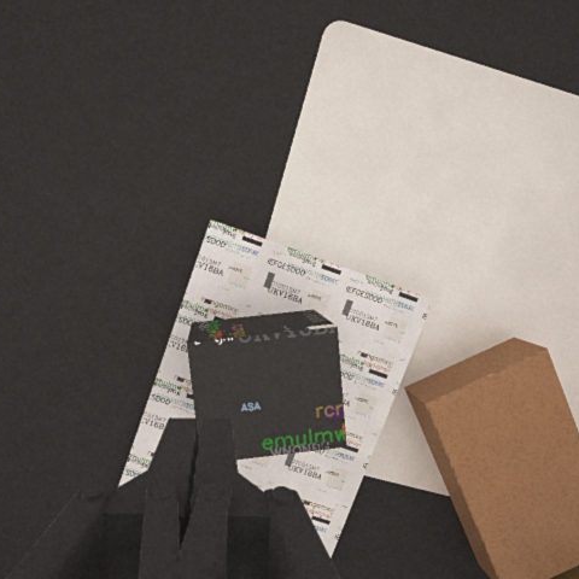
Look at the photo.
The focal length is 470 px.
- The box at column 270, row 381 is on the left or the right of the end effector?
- Right.
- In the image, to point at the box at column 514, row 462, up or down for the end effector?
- Down.
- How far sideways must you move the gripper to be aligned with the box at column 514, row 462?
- Right by 180 mm.
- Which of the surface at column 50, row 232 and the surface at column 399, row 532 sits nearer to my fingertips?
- The surface at column 50, row 232.
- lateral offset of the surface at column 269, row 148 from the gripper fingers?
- Right by 29 mm.
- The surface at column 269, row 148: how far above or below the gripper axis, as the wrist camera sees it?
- Up by 78 mm.
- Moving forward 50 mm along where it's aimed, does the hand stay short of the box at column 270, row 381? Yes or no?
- Yes.
